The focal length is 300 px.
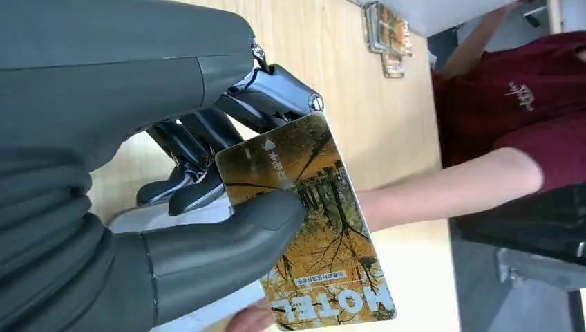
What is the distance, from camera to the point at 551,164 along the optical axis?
1.348 feet

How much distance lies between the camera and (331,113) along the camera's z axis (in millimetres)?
361

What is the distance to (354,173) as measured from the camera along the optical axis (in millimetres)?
390
